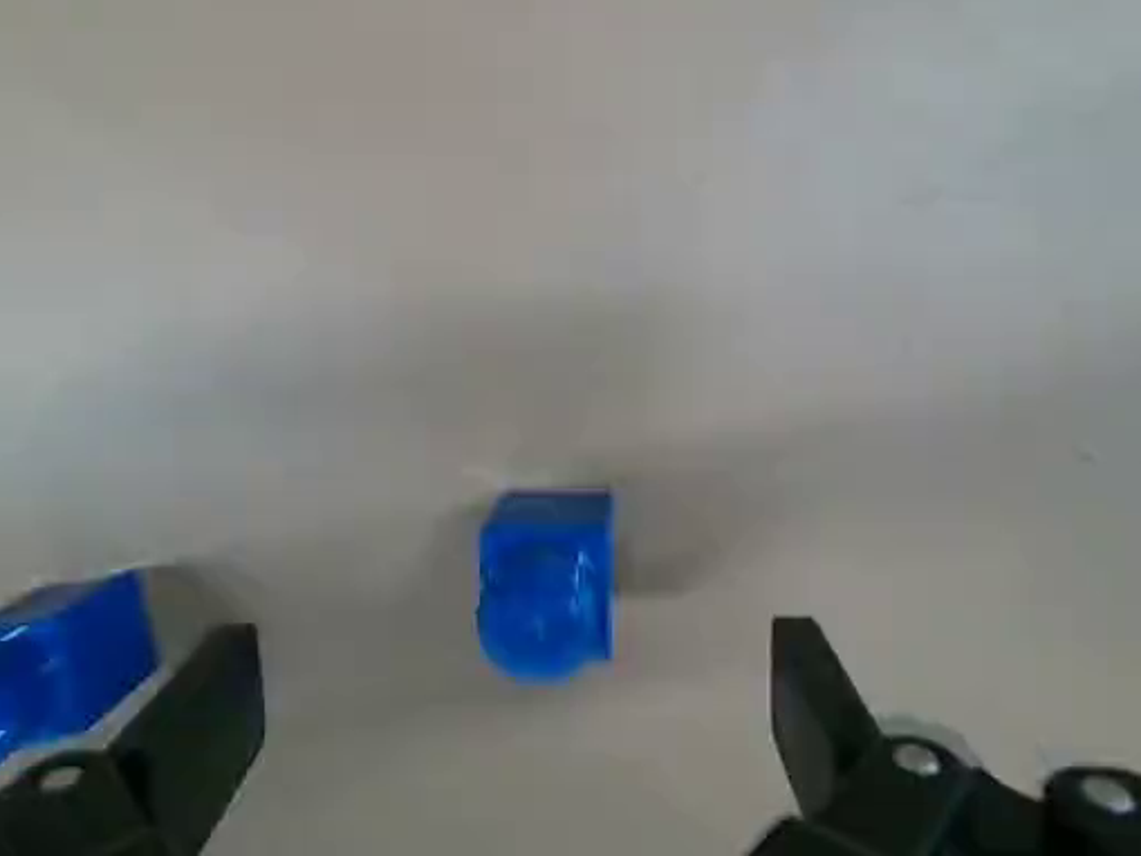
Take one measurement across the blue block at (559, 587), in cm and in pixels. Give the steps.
Actual size ≈ 3.3 cm
Opposite edges: (480, 587), (613, 587)
Size in pixels = 613 - 480 = 133 px
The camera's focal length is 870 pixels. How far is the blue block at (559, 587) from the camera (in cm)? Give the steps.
Depth = focal length · actual size / size in pixels = 870 · 3.3 / 133 = 21.6 cm
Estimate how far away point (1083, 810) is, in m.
0.086
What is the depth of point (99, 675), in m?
0.235
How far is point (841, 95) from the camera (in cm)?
24.0
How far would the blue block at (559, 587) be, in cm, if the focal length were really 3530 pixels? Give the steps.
Depth = focal length · actual size / size in pixels = 3530 · 3.3 / 133 = 87.6 cm
